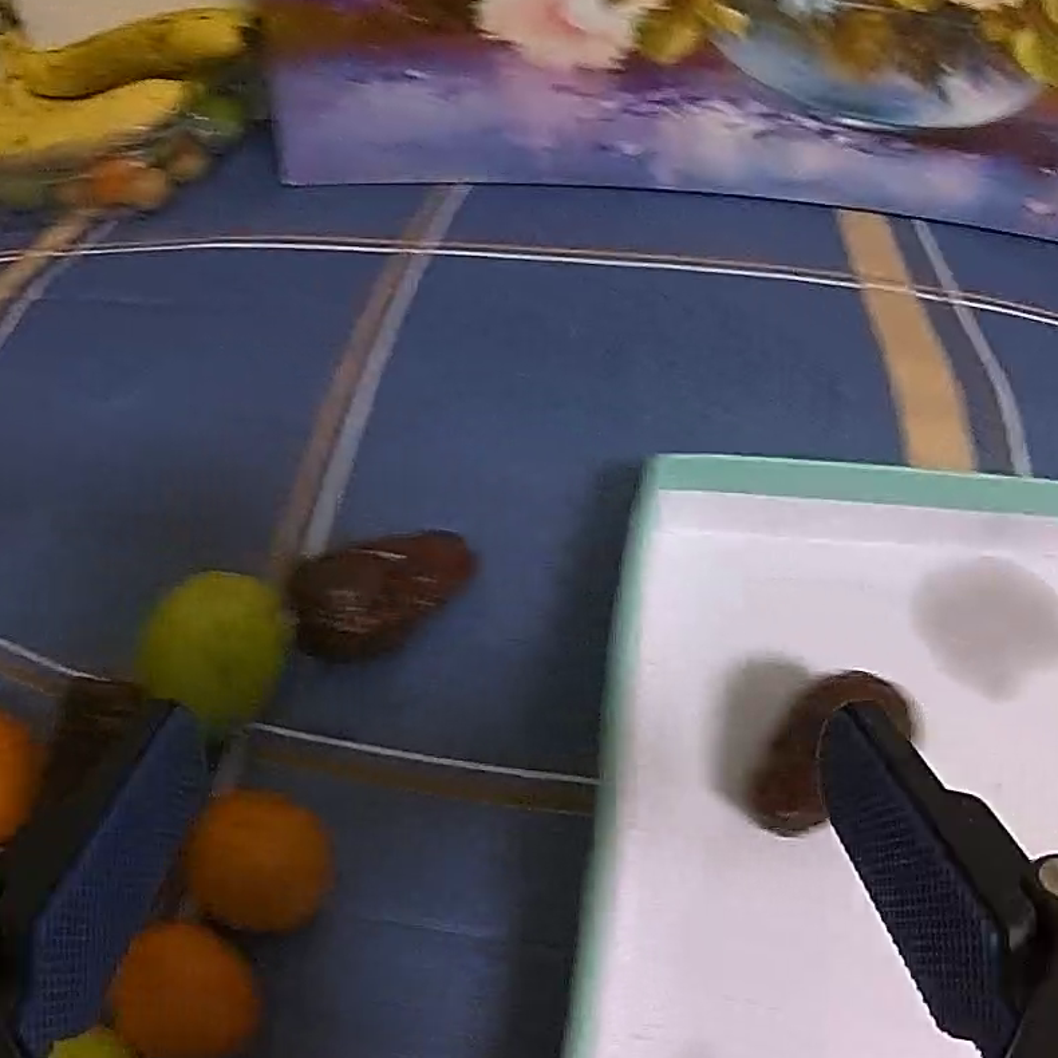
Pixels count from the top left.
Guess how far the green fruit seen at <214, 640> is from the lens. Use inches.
It's roughly 7.8 inches from the lens.
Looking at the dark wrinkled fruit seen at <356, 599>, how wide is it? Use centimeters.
Best guess: 3.0 centimeters.
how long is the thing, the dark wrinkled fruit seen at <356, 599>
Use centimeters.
I'd put the dark wrinkled fruit seen at <356, 599> at 5.0 centimeters.
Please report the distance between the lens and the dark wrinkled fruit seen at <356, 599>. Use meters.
I'd say 0.214 meters.
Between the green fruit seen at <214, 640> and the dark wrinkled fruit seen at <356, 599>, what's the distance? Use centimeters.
Somewhere around 3.9 centimeters.
